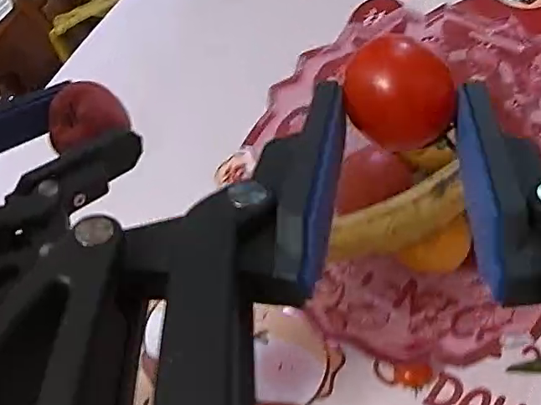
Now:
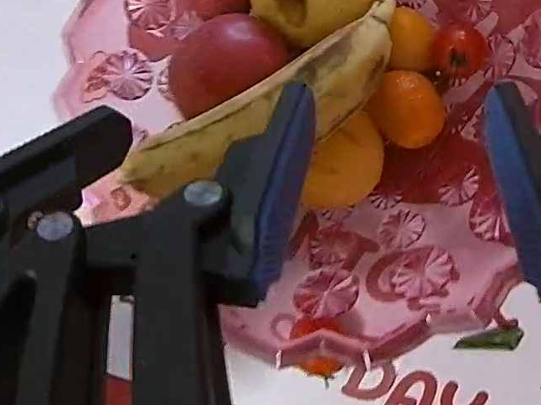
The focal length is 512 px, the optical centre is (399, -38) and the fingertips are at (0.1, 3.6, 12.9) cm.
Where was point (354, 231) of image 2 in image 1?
[445, 291]
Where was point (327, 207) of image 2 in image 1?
[427, 271]
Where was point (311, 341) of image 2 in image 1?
[409, 364]
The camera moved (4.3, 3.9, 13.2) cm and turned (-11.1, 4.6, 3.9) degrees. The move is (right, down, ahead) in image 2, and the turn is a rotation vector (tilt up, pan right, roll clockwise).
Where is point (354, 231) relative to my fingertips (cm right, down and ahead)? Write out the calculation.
Match in image 1: (445, 291)
Lens distortion: too large to triangulate
Depth ≈ 22.9 cm
Right of the camera ≈ -2.2 cm
Down from the camera ≈ 13.4 cm
From the fingertips = (right, down, depth) - fingertips = (-2.2, 13.4, 22.9) - (0.1, 3.6, 12.9) = (-2.3, 9.8, 10.0) cm
Would the fingertips close on that exact spot? no
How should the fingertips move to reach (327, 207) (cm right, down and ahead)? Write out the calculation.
Match in image 1: (427, 271)
Lens distortion: too large to triangulate
Depth ≈ 21.9 cm
Right of the camera ≈ -3.3 cm
Down from the camera ≈ 11.5 cm
From the fingertips = (right, down, depth) - fingertips = (-3.3, 11.5, 21.9) - (0.1, 3.6, 12.9) = (-3.4, 7.9, 9.0) cm
Would the fingertips close on that exact spot? no
